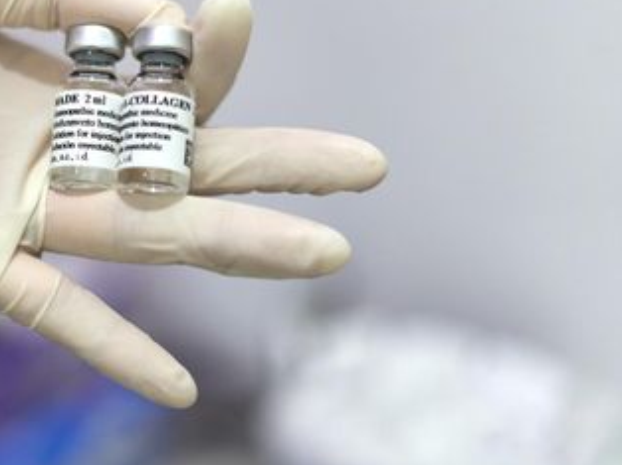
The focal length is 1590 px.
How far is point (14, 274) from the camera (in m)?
0.357
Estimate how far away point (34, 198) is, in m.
0.367
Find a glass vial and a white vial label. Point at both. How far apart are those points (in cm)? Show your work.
Glass vial: pixel (159, 115), depth ≈ 33.6 cm
White vial label: pixel (157, 131), depth ≈ 33.5 cm
Gap in the image plane ≈ 0.3 cm
Depth gap = 33.6 - 33.5 = 0.1 cm
Total distance = sqrt(gap in the image plane^2 + depth gap^2) = sqrt(0.3^2 + 0.1^2) = 0.3 cm
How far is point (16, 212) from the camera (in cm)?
36.4
